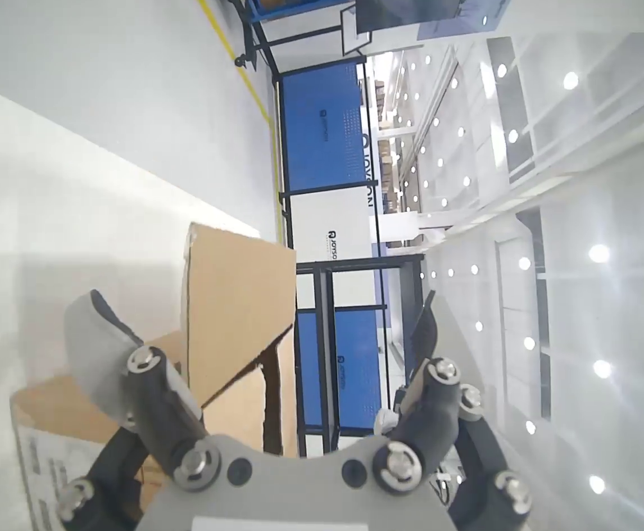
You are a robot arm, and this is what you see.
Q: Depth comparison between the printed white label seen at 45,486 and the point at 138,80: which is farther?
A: The point at 138,80.
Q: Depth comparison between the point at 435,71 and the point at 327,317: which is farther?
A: The point at 435,71.
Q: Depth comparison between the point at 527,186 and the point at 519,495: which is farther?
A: The point at 527,186.
